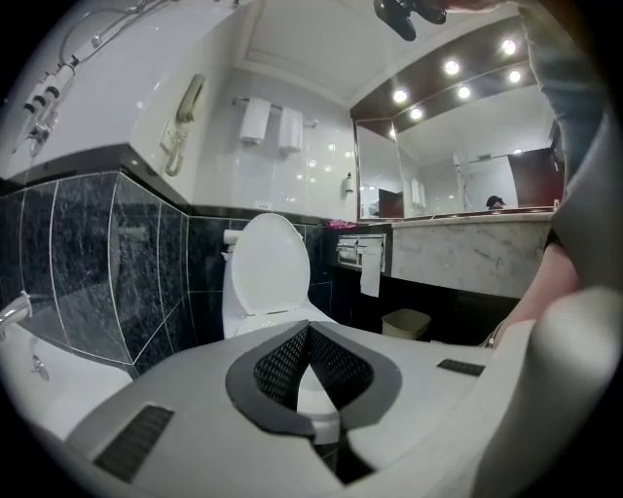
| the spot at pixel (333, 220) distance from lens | 108 cm |
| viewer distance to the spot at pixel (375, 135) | 119 cm |
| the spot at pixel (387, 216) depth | 115 cm |
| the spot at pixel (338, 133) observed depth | 109 cm |
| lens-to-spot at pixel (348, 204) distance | 114 cm |
